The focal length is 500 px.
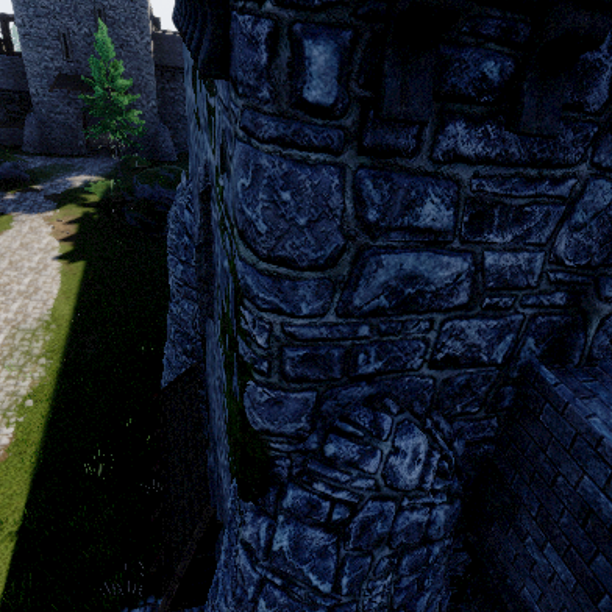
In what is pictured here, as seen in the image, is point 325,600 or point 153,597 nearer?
point 325,600

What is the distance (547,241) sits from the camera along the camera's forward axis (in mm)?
4089

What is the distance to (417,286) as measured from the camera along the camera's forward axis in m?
4.02

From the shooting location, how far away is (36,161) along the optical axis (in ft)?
153

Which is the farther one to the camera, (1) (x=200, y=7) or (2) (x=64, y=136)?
(2) (x=64, y=136)

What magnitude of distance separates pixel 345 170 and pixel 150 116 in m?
51.8

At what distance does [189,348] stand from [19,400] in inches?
411

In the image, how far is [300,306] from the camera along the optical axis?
3872 mm

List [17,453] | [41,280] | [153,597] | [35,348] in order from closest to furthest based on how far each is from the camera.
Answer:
[153,597], [17,453], [35,348], [41,280]

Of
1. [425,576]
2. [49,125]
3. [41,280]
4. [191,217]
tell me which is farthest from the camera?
[49,125]

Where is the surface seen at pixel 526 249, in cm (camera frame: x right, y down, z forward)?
(188, -48, 408)

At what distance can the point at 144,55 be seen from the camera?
1902 inches

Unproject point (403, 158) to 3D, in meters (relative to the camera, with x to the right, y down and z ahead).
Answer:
(0.69, -1.00, 3.49)

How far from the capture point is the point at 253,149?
3.49 m

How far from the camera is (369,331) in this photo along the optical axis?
4.13 meters

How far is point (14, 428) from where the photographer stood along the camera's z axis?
1832 cm

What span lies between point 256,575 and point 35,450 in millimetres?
15284

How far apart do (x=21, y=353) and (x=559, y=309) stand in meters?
22.7

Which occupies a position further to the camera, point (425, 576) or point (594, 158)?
point (425, 576)

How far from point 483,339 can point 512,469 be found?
165 centimetres

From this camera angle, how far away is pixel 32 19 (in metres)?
45.8

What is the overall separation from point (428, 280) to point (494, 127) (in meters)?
1.20

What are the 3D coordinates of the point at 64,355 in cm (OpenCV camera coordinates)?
(-989, 218, 2236)
